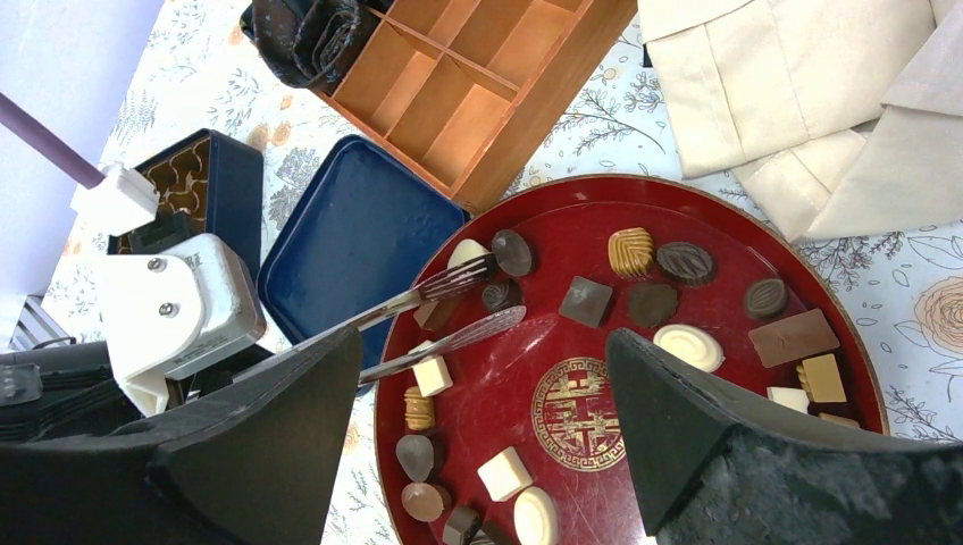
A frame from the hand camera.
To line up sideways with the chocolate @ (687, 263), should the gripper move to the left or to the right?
Right.
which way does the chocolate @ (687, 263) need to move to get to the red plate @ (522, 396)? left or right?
Left.
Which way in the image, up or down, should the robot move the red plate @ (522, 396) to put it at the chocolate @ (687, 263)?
Up.
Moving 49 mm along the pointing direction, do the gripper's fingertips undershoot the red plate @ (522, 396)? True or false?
True.
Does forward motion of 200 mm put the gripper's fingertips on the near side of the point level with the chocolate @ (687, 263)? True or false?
False.
